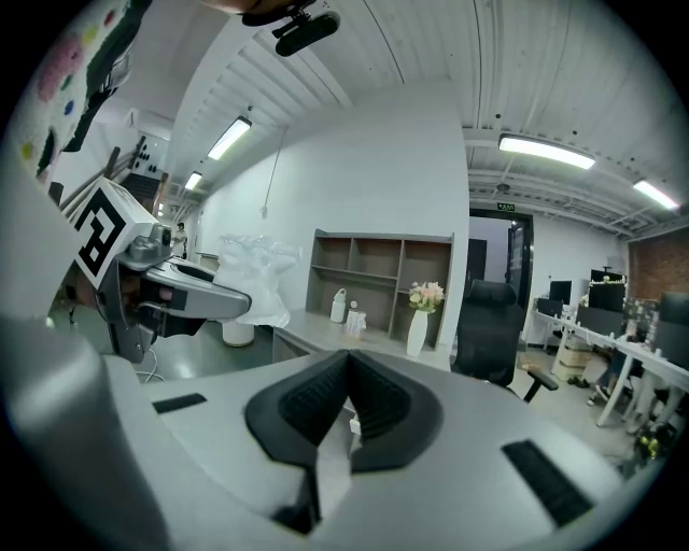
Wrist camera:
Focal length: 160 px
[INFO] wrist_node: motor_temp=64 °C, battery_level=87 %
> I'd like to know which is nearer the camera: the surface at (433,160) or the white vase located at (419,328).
The white vase located at (419,328).
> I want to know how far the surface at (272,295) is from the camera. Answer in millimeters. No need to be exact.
167 mm.
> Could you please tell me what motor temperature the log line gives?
The log line gives a motor temperature of 64 °C.
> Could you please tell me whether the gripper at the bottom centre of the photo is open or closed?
The gripper looks closed, with its fingertips meeting.
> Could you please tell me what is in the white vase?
Light-coloured flowers.
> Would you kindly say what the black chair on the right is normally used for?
It is normally used for sitting on, such as when working at a desk.
